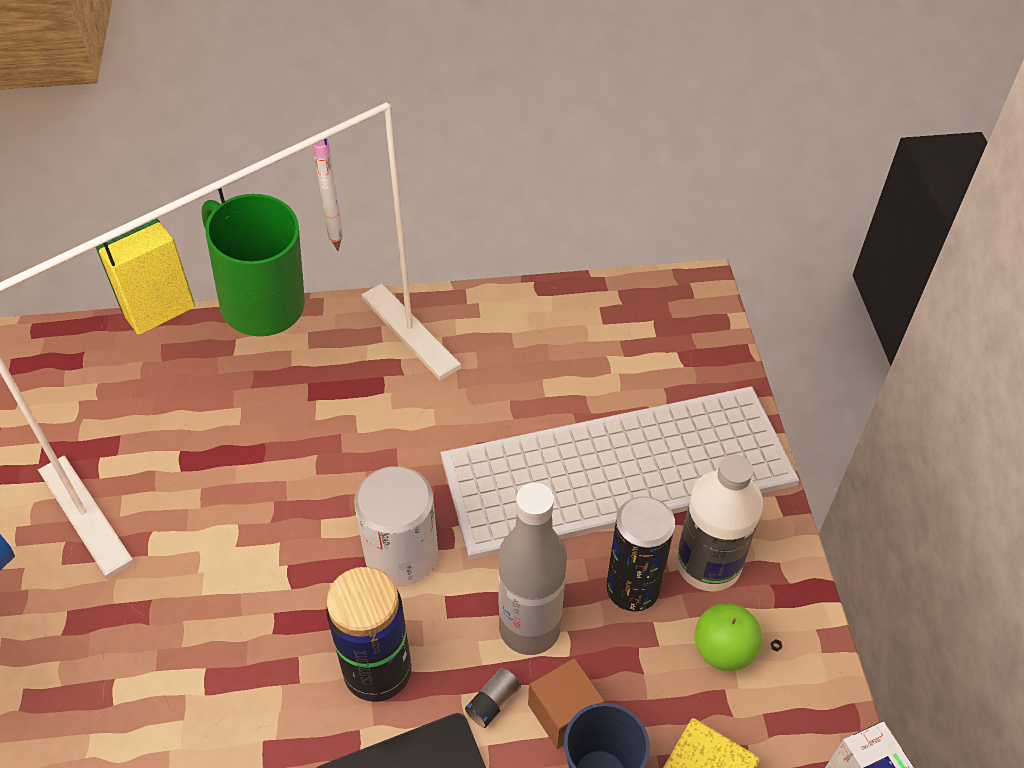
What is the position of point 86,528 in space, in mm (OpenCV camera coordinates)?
(-433, 147, 1134)

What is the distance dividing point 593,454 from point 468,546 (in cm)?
17.3

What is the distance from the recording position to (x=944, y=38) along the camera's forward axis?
319.4 centimetres

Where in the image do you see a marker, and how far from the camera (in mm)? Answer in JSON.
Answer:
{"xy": [328, 192], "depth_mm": 1077}

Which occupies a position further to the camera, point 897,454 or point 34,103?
point 34,103

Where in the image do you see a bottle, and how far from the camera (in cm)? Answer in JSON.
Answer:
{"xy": [719, 525], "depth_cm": 101.5}

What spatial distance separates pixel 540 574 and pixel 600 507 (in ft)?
0.69

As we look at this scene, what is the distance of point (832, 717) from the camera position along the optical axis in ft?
3.38

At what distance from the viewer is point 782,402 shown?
2380 millimetres

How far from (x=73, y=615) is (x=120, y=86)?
90.41 inches

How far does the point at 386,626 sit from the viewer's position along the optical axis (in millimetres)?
933

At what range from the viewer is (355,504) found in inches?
41.04

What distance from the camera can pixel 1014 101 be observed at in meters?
1.24

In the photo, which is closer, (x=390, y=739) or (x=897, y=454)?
(x=390, y=739)

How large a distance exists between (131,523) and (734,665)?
24.46 inches

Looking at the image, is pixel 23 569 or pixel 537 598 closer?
pixel 537 598

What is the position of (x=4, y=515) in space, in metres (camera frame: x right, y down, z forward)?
(-0.526, 0.136, 1.157)

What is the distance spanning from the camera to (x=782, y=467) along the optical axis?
117.9 cm

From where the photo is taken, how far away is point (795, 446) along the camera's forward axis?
2.31 meters
